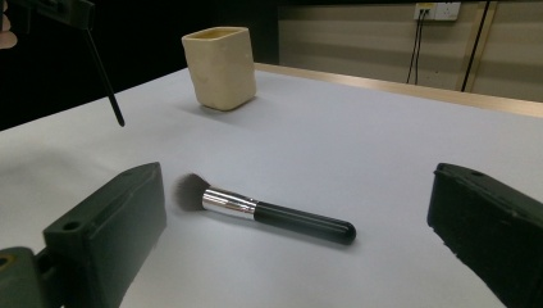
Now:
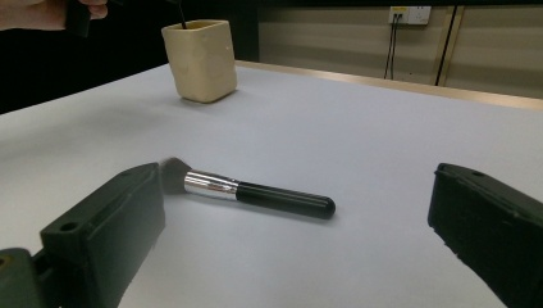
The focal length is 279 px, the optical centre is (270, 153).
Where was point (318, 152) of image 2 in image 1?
[338, 167]
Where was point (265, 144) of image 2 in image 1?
[284, 157]
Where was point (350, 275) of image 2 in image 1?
out of view
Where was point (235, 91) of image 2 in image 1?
[254, 98]
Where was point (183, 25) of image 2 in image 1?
[203, 33]
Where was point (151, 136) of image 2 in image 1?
[171, 146]
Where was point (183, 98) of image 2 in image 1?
[203, 105]
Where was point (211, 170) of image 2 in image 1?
[230, 187]
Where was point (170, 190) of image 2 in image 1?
[189, 207]
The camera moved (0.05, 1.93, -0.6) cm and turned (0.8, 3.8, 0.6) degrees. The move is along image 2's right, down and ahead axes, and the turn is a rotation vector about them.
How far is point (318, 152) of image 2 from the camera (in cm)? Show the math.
In image 1: (338, 167)
Lens distortion: small
Corrected for the turn = (338, 167) rotated by (-0.8, -3.8, -0.6) degrees = (319, 170)
Shift in y = 170 − 152 = 18 px
Pixels from centre = 170 − 153 = 17 px
Depth = (focal length × move down − pixels from centre × move ahead) ÷ shift = (279 × 1.93 − 17 × (-0.6)) ÷ 18 = (538.47 − (-10.2)) ÷ 18 = 548.67 ÷ 18 = 30.5 cm
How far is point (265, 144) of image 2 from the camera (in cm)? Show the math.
In image 1: (284, 157)
Lens distortion: small
Corrected for the turn = (284, 157) rotated by (-0.8, -3.8, -0.6) degrees = (266, 161)
Shift in y = 161 − 144 = 17 px
Pixels from centre = 161 − 153 = 8 px
Depth = (focal length × move down − pixels from centre × move ahead) ÷ shift = (279 × 1.93 − 8 × (-0.6)) ÷ 17 = (538.47 − (-4.8)) ÷ 17 = 543.27 ÷ 17 = 32.0 cm
